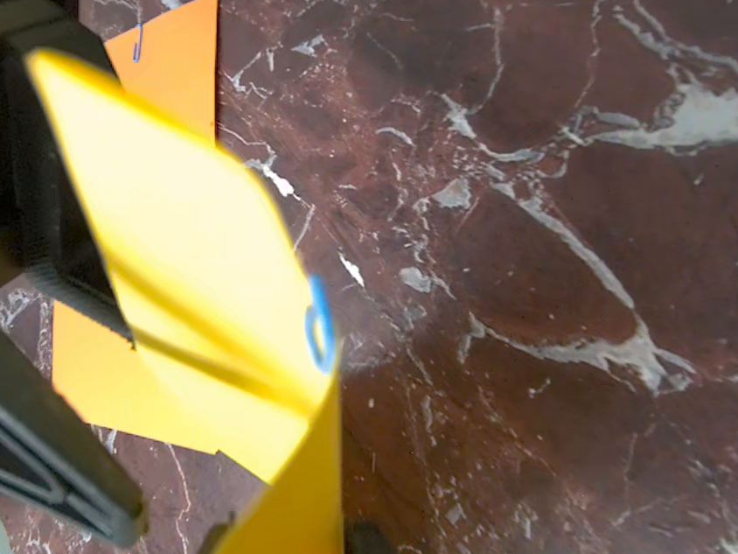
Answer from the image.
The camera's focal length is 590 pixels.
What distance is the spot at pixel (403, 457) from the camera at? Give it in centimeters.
~22.5 cm.
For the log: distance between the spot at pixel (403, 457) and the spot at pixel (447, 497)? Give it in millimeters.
~19 mm.
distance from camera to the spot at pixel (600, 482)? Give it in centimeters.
~19.1 cm.
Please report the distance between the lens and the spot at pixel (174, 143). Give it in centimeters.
~8.8 cm.
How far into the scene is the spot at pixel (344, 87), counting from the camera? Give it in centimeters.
~23.8 cm.
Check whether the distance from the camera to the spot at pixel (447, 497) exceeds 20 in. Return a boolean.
False
